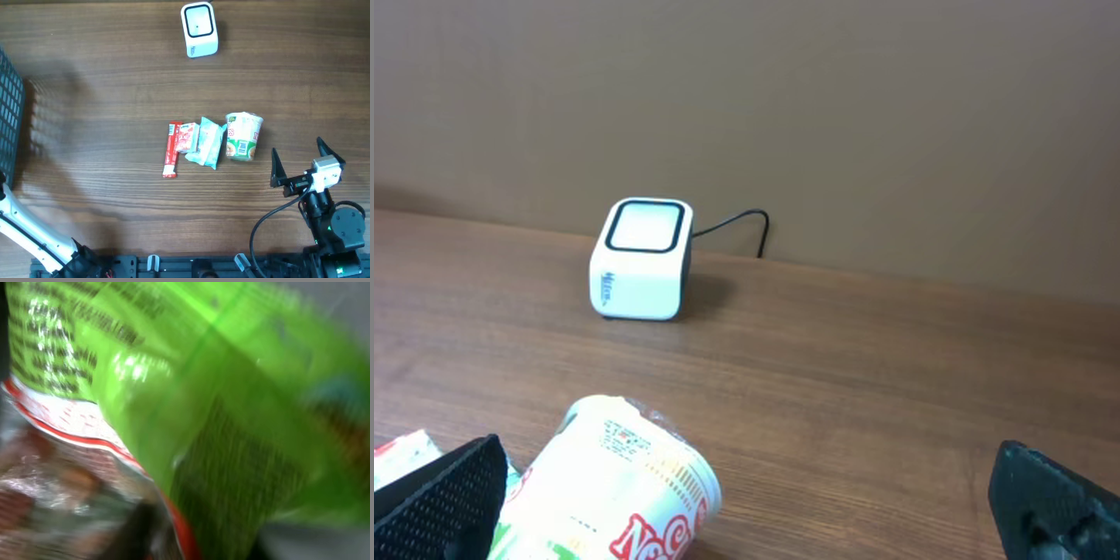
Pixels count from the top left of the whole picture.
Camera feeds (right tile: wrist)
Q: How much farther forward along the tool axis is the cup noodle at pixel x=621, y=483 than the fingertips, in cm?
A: 9.1
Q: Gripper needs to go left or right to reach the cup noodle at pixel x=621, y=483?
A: left
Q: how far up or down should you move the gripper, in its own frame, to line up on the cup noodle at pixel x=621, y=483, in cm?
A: down 10.2
